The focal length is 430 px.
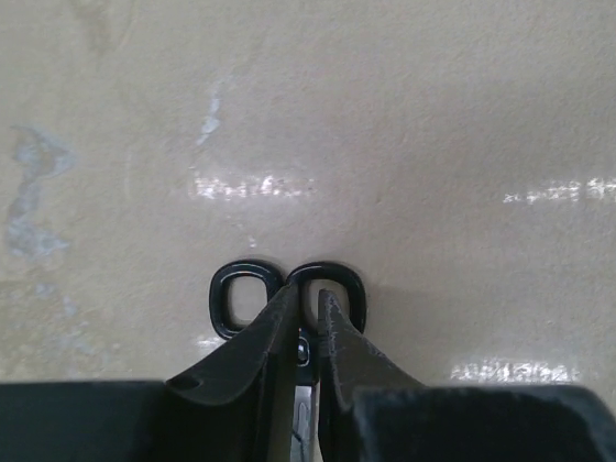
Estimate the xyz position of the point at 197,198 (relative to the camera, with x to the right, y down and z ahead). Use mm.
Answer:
(-44, -13, 175)

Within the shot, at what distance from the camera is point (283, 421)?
10.8 cm

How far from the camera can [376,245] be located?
0.16 meters

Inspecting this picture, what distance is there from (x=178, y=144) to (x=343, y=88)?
0.230 ft

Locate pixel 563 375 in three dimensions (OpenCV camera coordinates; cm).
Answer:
(9.0, 5.1, 14.5)

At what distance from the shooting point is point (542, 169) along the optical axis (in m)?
0.14

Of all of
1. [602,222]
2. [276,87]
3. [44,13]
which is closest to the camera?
[602,222]

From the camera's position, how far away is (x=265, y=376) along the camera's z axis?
8.0cm

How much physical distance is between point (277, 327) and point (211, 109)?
0.334 feet

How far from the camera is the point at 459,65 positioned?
0.483 ft

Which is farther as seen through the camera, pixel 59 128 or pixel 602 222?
pixel 59 128

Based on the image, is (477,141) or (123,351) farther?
(123,351)

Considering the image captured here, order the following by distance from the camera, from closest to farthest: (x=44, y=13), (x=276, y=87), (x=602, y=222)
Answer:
1. (x=602, y=222)
2. (x=276, y=87)
3. (x=44, y=13)

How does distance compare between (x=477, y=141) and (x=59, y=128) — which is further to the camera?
(x=59, y=128)

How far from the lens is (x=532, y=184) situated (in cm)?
14.4

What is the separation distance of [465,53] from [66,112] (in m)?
0.16

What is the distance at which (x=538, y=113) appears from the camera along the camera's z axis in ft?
0.47

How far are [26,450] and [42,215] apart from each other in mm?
190

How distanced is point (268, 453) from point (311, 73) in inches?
5.07

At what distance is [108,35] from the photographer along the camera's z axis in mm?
180

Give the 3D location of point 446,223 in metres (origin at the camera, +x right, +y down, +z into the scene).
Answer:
(0.050, -0.003, 0.152)

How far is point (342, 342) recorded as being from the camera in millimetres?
94
